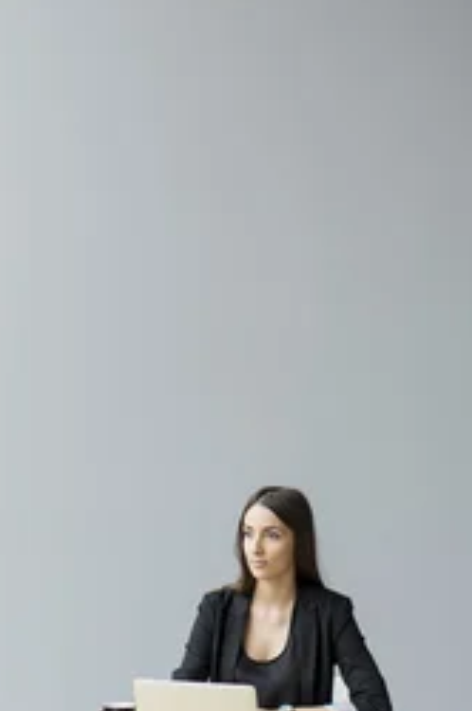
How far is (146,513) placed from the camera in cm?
647

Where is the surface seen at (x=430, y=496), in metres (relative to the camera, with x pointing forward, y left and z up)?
(6.45, -0.65, -0.47)

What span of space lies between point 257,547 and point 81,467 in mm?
2017

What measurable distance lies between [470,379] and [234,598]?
2031mm

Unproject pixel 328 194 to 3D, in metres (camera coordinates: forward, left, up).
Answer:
(6.48, -0.31, 0.54)

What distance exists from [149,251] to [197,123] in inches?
18.0

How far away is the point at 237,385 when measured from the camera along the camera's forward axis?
648 cm

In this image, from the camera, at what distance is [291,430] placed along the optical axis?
21.2 ft

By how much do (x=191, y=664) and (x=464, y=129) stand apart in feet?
8.44

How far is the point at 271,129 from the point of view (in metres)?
6.50

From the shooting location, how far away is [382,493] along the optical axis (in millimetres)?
6456

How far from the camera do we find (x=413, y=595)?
6.46 m

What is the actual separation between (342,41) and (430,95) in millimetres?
346

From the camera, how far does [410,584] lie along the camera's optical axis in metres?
6.46

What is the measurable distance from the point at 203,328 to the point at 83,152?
2.32 feet

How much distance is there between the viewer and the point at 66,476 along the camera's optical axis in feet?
21.2

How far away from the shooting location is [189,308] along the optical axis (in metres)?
6.48

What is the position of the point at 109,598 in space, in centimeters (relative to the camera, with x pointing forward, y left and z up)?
(648, 42, -80)
